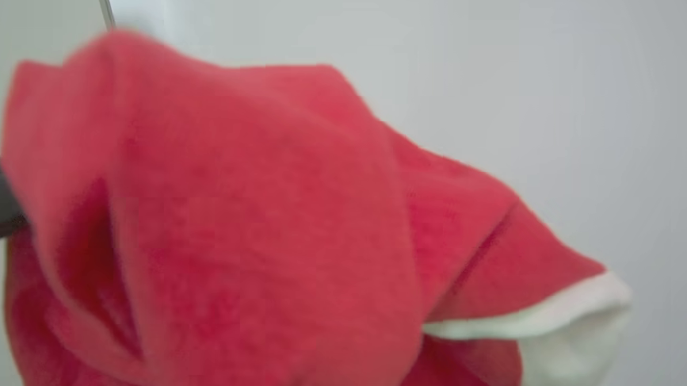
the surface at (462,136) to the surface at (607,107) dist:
16 centimeters
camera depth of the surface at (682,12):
36 centimeters
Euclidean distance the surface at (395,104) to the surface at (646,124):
29 centimeters
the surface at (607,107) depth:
42 centimeters
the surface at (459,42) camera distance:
49 centimeters
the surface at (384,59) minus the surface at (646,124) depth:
17 centimeters
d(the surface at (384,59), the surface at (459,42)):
11 centimeters
